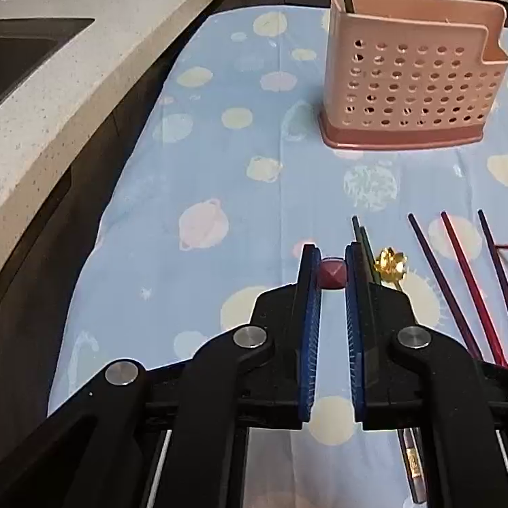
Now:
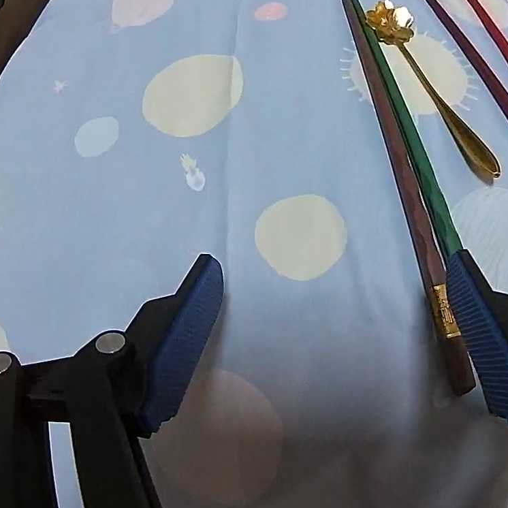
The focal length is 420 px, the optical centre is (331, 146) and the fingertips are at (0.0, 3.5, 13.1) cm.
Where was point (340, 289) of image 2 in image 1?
[353, 450]
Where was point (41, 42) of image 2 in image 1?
[123, 245]
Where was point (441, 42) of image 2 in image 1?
[425, 279]
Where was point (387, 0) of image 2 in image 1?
[389, 248]
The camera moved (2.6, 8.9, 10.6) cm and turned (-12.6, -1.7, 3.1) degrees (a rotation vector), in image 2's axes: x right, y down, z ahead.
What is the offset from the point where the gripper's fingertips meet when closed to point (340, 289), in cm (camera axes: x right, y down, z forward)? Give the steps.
Same point in image 1: (353, 450)
Lens distortion: too large to triangulate
Depth ≈ 14.2 cm
Right of the camera ≈ 0.3 cm
Down from the camera ≈ 5.0 cm
Offset = (right, down, depth) - fingertips = (0.3, 5.0, 14.2) - (0.0, 3.5, 13.1) = (0.3, 1.5, 1.1) cm
Would closing now pinch that exact spot? no
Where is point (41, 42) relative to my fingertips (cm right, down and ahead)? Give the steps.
Same point in image 1: (123, 245)
Lens distortion: too large to triangulate
Depth ≈ 22.3 cm
Right of the camera ≈ -19.2 cm
Down from the camera ≈ -6.9 cm
Offset = (right, down, depth) - fingertips = (-19.2, -6.9, 22.3) - (0.0, 3.5, 13.1) = (-19.2, -10.4, 9.2) cm
Would closing now pinch that exact spot? no
